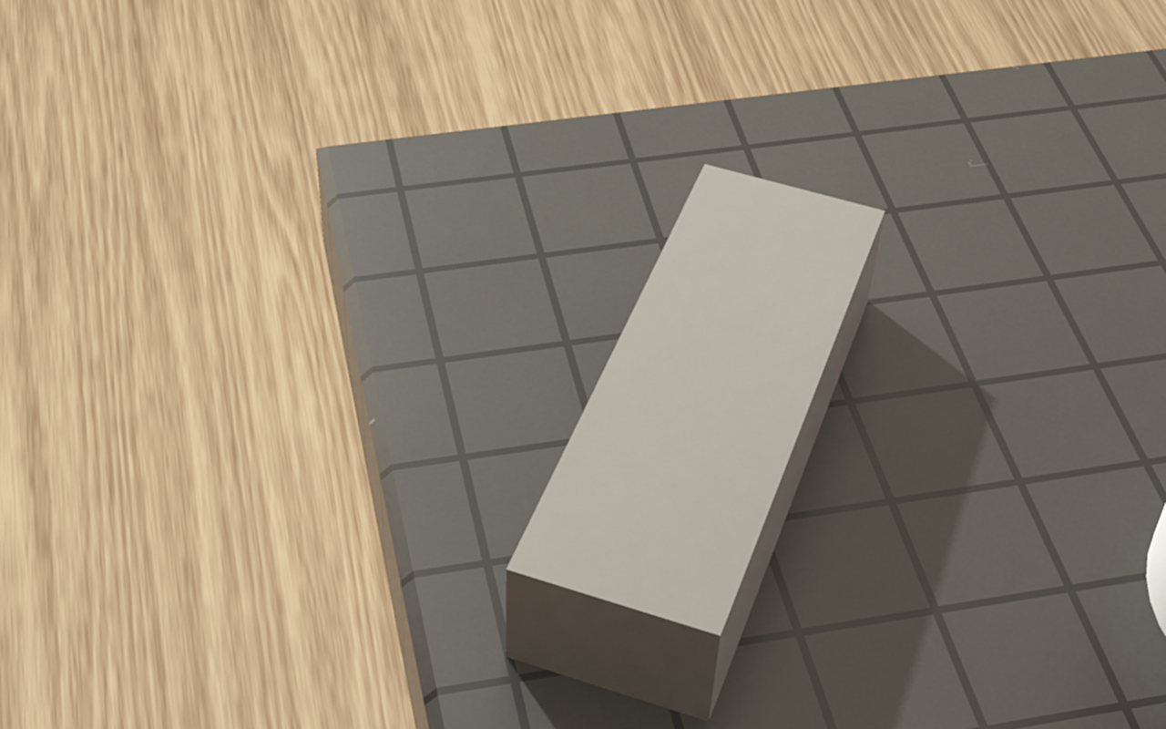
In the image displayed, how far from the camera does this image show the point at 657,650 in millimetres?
279

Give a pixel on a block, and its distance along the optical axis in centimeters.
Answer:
[693,444], 29.4 centimeters

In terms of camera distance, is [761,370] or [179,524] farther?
[179,524]

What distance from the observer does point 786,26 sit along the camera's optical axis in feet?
6.06

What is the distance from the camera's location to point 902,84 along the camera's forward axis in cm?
38.4

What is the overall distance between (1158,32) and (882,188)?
158.9 centimetres

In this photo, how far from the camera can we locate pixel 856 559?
0.31 metres

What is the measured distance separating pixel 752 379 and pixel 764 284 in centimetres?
2.0

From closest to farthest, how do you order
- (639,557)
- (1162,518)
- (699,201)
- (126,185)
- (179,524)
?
(639,557), (1162,518), (699,201), (179,524), (126,185)

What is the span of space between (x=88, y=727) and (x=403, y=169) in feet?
3.40

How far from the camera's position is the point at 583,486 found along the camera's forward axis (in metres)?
0.29

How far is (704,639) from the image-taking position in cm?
27.3

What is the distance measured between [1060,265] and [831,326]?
2.40 inches

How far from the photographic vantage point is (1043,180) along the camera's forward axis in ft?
1.20

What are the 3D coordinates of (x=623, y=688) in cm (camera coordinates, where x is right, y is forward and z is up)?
(0.6, 28.8, -4.5)

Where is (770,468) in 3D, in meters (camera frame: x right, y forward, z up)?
(0.027, 0.291, -0.015)

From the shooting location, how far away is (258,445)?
1489 mm

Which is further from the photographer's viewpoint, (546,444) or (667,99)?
(667,99)
